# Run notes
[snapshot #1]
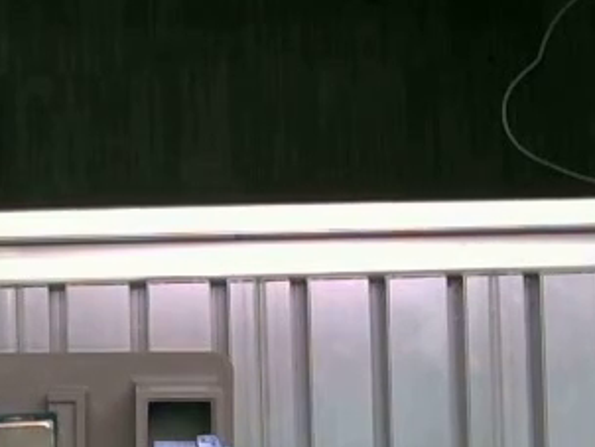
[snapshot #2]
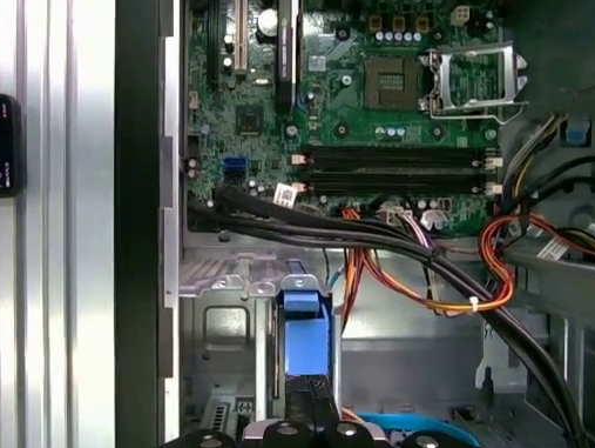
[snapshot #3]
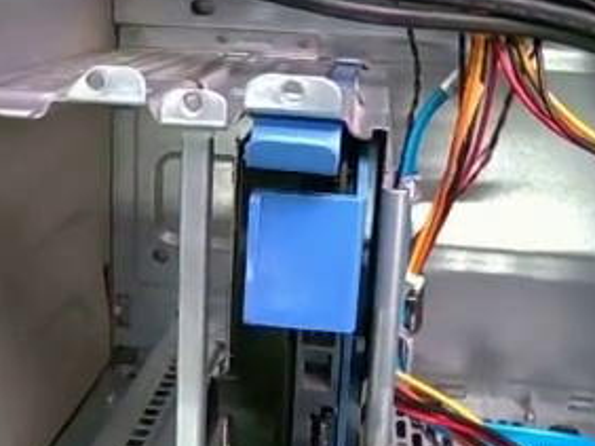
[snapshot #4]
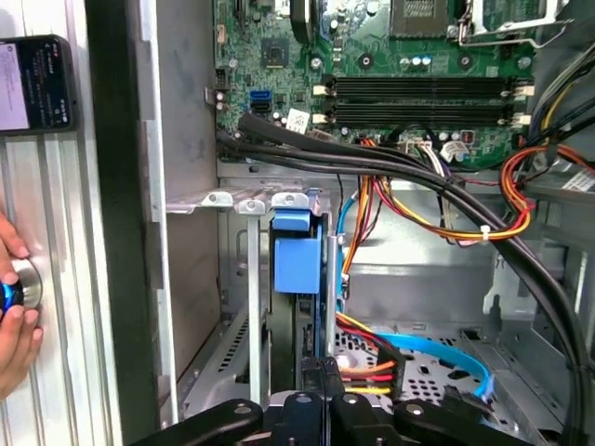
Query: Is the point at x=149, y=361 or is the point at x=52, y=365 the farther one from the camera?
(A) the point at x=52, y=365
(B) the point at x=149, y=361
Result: (A) the point at x=52, y=365
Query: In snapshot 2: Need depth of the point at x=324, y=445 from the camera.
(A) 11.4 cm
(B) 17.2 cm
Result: (A) 11.4 cm
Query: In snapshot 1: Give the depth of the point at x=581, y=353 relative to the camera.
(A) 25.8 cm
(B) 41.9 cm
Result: (B) 41.9 cm
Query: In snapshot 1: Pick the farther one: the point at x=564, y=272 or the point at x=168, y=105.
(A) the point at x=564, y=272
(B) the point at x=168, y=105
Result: (B) the point at x=168, y=105
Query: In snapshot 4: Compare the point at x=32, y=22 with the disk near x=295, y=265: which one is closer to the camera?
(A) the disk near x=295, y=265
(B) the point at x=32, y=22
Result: (A) the disk near x=295, y=265
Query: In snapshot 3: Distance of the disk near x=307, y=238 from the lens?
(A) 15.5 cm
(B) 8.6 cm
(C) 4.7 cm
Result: (A) 15.5 cm
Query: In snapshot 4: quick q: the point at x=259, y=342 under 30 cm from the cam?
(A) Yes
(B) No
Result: (A) Yes
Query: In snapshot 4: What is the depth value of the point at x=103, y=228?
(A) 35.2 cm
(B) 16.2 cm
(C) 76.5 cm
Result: (B) 16.2 cm
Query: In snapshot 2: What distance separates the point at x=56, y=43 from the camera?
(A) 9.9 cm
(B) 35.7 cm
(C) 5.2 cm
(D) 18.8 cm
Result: (B) 35.7 cm
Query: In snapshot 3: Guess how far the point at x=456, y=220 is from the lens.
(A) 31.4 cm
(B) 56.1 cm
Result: (A) 31.4 cm
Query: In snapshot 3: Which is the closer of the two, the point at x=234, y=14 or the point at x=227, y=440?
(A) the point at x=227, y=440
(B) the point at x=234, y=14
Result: (A) the point at x=227, y=440
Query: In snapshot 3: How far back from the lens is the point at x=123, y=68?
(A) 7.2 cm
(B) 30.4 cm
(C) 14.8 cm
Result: (C) 14.8 cm
